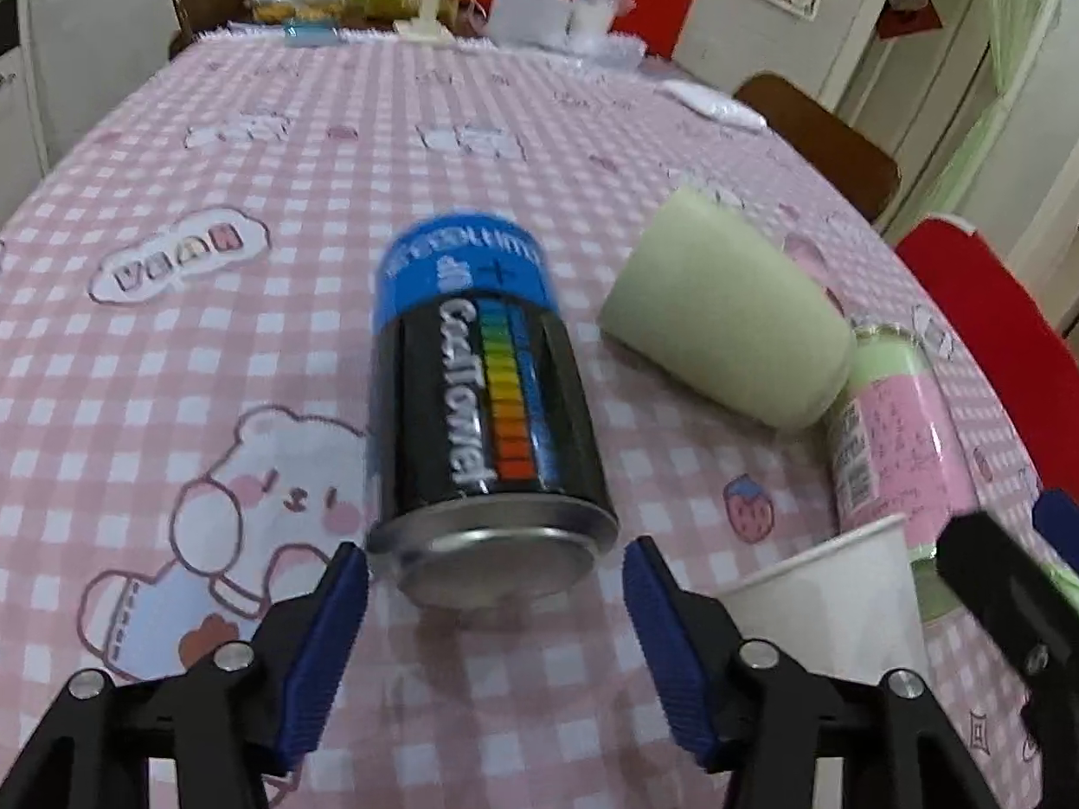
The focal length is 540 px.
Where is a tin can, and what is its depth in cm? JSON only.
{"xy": [486, 475], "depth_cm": 11.2}
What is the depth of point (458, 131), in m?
0.37
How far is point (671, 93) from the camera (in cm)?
61.8
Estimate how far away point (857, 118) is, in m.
1.61
